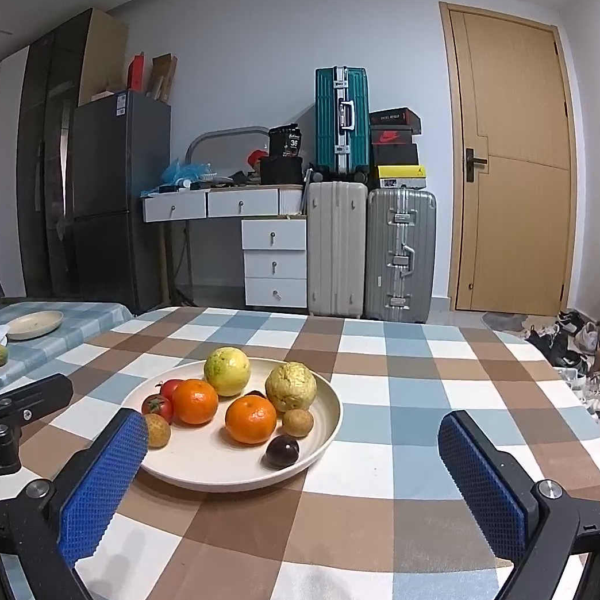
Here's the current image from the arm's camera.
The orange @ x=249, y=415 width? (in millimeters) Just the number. 41
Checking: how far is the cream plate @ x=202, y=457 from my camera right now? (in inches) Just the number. 10.2
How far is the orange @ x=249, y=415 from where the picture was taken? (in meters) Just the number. 0.267
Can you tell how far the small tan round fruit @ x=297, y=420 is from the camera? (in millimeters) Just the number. 276
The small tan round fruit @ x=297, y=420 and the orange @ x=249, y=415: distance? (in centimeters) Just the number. 3.9
